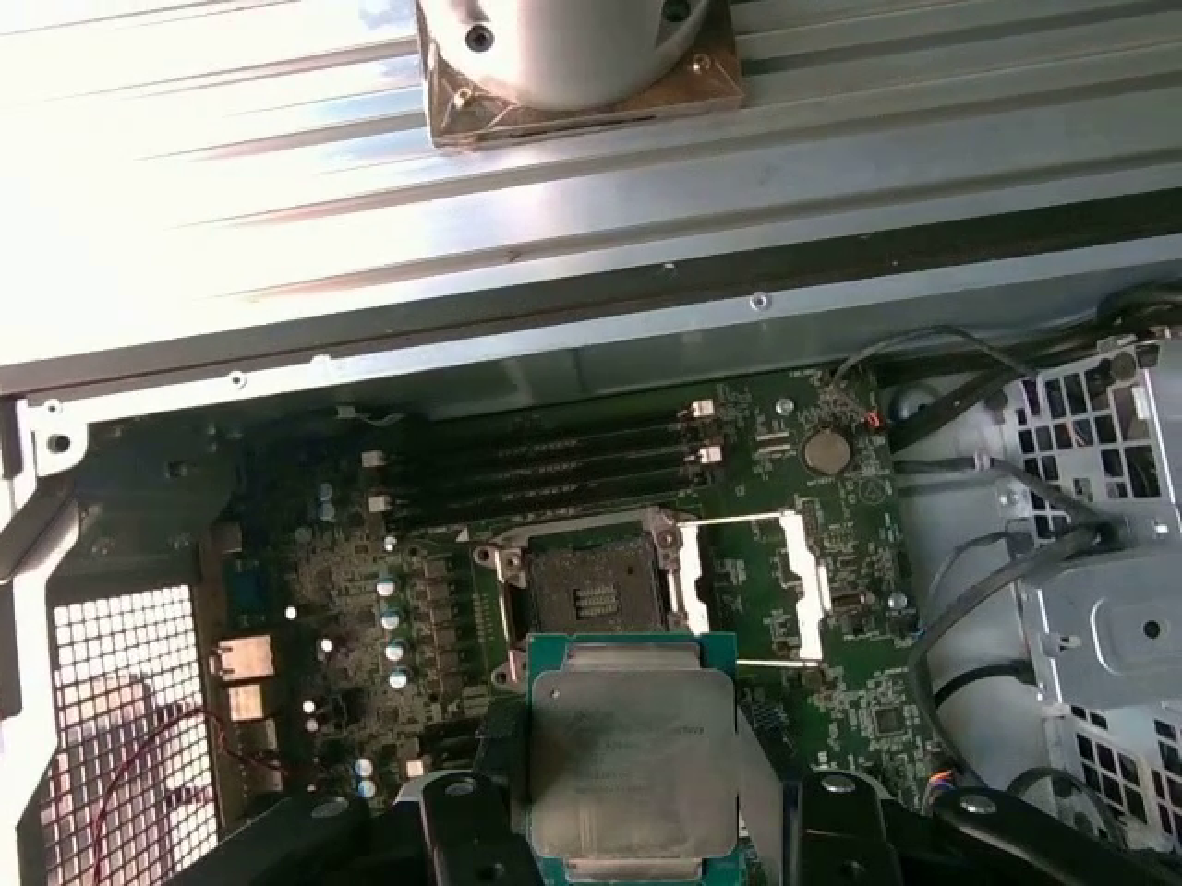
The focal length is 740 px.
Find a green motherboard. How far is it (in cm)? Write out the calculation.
Position in the image: (416, 545)
Edge pixels: (276, 638), (907, 584)
Apparent size = sqrt((907 - 276)**2 + (638 - 584)**2) = 633 px
Actual size ~ 28.2 cm
Distance = focal length * actual size / apparent size = 740 * 28.2 / 633 = 33.0 cm
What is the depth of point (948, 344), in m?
0.333
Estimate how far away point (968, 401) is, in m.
0.341
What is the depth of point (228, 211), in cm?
37.6
